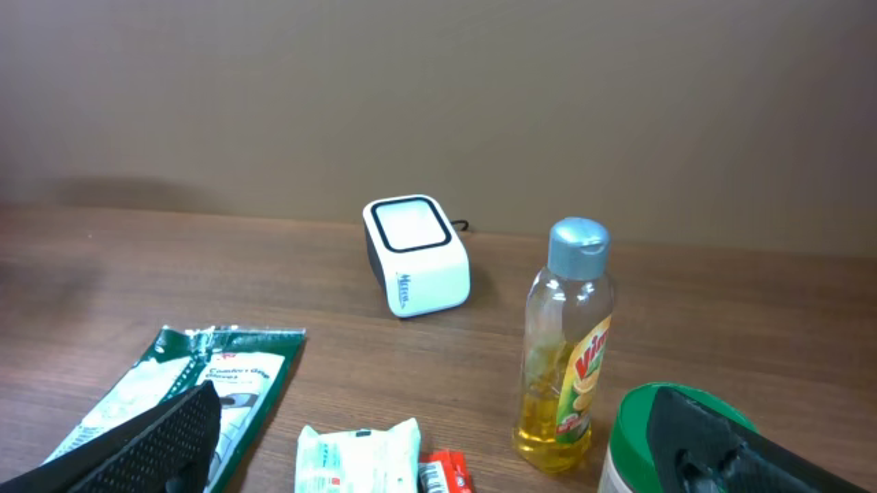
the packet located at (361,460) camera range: 27 centimetres.
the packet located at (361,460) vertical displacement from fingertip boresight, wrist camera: Down by 16 centimetres.
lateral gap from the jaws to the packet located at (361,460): Left by 5 centimetres.
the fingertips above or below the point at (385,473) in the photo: Above.
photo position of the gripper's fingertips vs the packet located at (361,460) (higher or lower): Higher.
